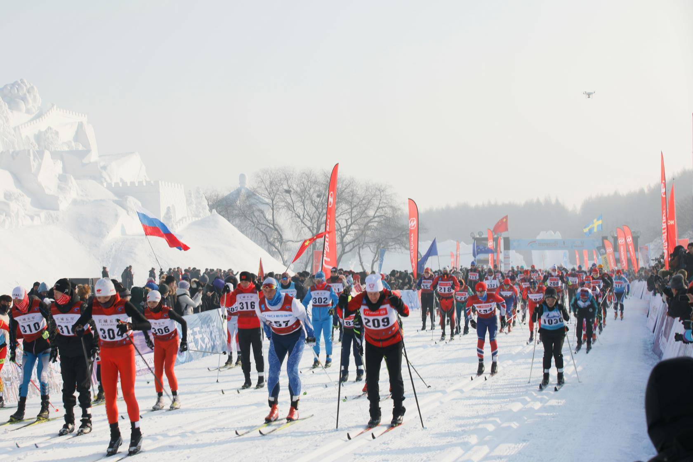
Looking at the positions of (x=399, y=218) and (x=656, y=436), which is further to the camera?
(x=399, y=218)

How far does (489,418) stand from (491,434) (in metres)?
0.92

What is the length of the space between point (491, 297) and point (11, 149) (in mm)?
52207

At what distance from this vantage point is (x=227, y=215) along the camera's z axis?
64.6 meters

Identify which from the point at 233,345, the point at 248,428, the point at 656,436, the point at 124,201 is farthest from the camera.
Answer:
the point at 124,201

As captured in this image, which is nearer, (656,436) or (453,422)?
(656,436)

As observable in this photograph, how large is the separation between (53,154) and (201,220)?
17802 mm

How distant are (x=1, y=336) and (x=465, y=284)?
13862mm

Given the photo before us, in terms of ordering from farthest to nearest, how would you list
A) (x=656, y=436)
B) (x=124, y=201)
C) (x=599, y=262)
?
1. (x=599, y=262)
2. (x=124, y=201)
3. (x=656, y=436)

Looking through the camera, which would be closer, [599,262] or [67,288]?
[67,288]

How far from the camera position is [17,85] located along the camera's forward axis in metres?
65.3

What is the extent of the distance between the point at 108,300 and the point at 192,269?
21.4 m

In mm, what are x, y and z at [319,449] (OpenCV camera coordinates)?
(-319, 2537, 6816)

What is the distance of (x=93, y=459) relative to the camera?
268 inches

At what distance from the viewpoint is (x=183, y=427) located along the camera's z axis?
8203 millimetres

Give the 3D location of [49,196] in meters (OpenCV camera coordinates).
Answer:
(-22.39, -2.60, 44.12)

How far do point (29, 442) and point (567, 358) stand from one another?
11.7 m

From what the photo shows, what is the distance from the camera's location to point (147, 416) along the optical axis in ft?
29.6

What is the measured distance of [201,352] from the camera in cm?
1584

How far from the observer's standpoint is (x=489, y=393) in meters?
10.2

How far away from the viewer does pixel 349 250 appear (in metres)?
60.0

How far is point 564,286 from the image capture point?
3462cm

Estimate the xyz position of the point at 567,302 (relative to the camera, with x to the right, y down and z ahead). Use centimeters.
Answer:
(1235, 397, 3269)
